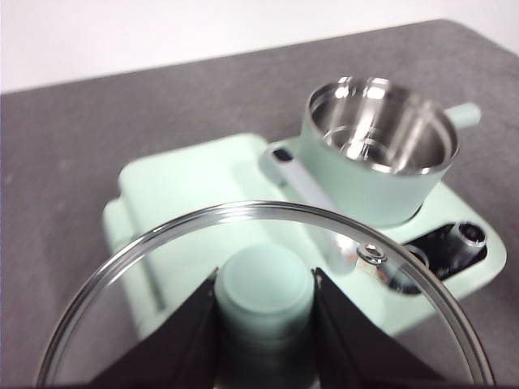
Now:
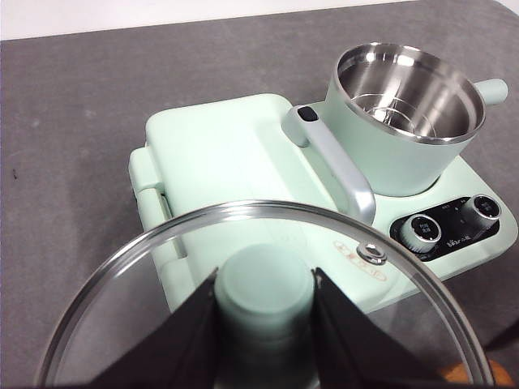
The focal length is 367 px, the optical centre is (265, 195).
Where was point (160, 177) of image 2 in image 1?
[135, 228]
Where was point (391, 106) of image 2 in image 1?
[367, 137]
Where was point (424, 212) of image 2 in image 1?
[409, 243]
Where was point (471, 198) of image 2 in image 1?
[456, 225]
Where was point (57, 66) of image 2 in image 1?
[30, 120]
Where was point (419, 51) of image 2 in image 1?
[388, 83]
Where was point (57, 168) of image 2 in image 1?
[31, 226]
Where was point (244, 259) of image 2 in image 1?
moved
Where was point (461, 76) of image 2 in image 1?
[433, 105]
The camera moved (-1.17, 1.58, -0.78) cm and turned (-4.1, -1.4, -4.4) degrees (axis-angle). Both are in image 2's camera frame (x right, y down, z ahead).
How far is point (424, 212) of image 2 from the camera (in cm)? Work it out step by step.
In image 1: (409, 243)
Lens distortion: small
Without the rotation = (409, 243) rotated by (4.1, 1.4, 4.4) degrees = (415, 228)
Parallax in y = 228 - 212 = 16 px
Pixels from centre = 228 - 195 = 33 px
Depth = (focal length * move down - pixels from centre * move ahead) / parallax = (367 * 1.58 - 33 * (-0.78)) / 16 = (579.86 - (-25.74)) / 16 = 605.6 / 16 = 37.9 cm
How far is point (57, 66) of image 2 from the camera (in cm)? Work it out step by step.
In image 1: (30, 120)
Lens distortion: small
Without the rotation = (30, 120) rotated by (4.1, 1.4, 4.4) degrees = (46, 76)
Parallax in x = 46 - 57 = -11 px
Pixels from centre = 46 - 265 = -219 px
Depth = (focal length * move right - pixels from centre * move ahead) / parallax = (367 * (-1.17) - (-219) * (-0.78)) / (-11) = (-429.39 - 170.82) / (-11) = -600.21 / (-11) = 54.6 cm
